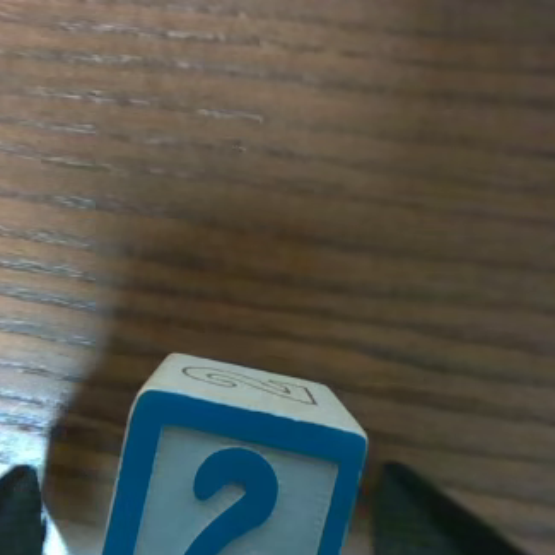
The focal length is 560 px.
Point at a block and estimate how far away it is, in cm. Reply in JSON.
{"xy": [245, 446], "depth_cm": 6.8}
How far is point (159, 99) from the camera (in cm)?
9.8
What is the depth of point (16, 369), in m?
0.102
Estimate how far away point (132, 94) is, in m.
0.098
